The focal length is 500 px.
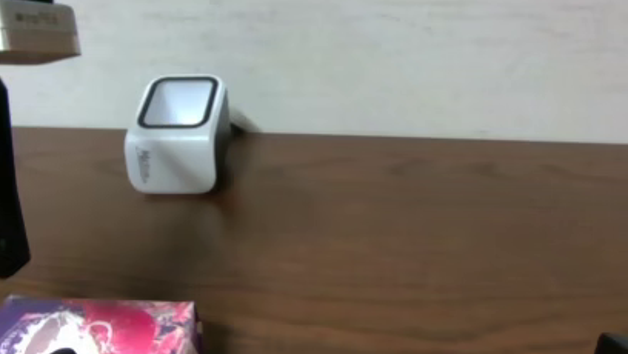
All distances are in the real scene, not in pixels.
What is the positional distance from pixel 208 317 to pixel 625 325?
11.12 inches

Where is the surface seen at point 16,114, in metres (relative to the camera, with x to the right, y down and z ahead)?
(-0.397, -0.083, 0.679)

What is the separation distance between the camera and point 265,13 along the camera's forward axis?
56.7cm

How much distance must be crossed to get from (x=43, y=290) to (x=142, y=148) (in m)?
0.15

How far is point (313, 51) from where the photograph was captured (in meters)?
0.58

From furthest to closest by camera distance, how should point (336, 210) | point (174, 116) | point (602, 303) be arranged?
point (174, 116), point (336, 210), point (602, 303)

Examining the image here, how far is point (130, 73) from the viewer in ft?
2.05

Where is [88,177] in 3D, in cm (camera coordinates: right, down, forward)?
(-24.0, 0.1, 53.9)

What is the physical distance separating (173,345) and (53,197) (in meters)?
0.33

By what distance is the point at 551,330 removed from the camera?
320 millimetres

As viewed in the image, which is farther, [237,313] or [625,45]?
[625,45]

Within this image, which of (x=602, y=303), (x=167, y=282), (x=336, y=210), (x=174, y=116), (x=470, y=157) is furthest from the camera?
(x=470, y=157)

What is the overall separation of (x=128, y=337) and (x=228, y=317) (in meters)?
0.10

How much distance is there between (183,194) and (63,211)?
0.11 metres

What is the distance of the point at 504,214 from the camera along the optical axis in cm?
44.6

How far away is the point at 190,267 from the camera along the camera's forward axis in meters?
0.40

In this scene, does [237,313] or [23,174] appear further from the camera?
[23,174]

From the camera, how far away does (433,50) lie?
55.6 centimetres

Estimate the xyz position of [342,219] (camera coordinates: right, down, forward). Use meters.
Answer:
(0.026, 0.038, 0.450)

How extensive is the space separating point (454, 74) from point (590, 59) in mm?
143

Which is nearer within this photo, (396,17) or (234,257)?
(234,257)

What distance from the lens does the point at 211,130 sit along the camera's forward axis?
48.0cm

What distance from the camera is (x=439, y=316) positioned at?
0.34 m
